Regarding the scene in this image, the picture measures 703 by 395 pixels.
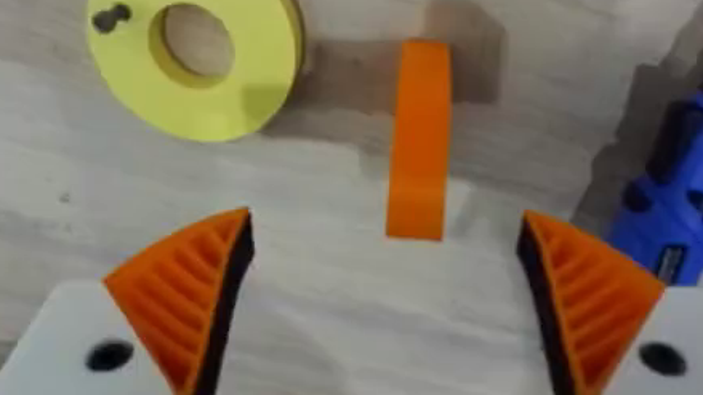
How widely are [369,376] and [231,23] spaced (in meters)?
0.240

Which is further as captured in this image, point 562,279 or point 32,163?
point 32,163

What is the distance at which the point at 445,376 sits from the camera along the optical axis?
1.221 feet

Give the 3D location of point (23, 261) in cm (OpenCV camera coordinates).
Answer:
(-19.3, 3.8, 35.1)

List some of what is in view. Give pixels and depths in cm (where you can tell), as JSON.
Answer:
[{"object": "yellow ring", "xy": [191, 53]}, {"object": "small dark screw", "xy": [109, 18], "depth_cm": 23.5}]

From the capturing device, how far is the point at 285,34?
0.244 metres

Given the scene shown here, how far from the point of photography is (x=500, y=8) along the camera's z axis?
24.5cm

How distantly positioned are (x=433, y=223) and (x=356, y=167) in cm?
10.1

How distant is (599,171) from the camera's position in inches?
11.10

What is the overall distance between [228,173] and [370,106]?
84mm

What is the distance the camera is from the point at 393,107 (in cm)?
27.4

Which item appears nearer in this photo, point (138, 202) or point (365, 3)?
point (365, 3)

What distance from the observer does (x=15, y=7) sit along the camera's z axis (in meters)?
0.266

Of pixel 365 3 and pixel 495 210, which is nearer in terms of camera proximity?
pixel 365 3

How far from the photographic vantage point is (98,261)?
34.6 centimetres

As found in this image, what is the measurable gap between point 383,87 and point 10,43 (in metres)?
0.174

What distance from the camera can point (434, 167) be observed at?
20.4cm

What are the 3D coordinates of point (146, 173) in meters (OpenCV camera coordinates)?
(-0.107, -0.013, 0.309)
